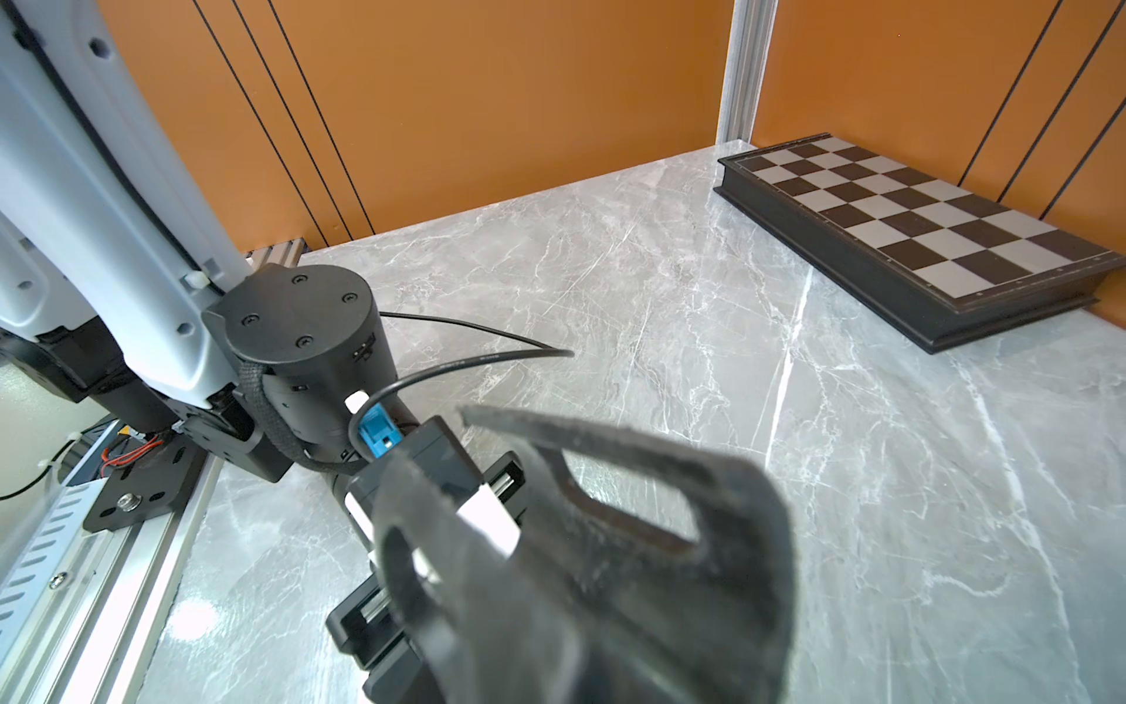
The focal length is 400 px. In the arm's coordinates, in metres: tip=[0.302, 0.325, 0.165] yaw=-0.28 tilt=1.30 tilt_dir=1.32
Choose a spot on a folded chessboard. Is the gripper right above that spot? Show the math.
Folded chessboard: at (915, 231)
Where the gripper would land: (587, 696)
Gap right in the image ≈ 0.314 m
Gap up in the image ≈ 0.291 m
Image right, in the arm's axes = (cos(yaw), sin(yaw)) = (cos(-0.28), sin(-0.28)) = (0.961, -0.276)
Image up, in the arm's axes = (-sin(yaw), cos(yaw)) = (0.276, 0.961)
Move = gap right × image right + gap up × image up = 0.314 × (0.961, -0.276) + 0.291 × (0.276, 0.961) = (0.382, 0.193) m
Target = tip + move = (0.302, 0.325) + (0.382, 0.193) = (0.684, 0.518) m
Length of the move = √(0.382² + 0.193²) = 0.428 m
Lined up (within 0.02 m)? 0.428 ≥ 0.02, so no
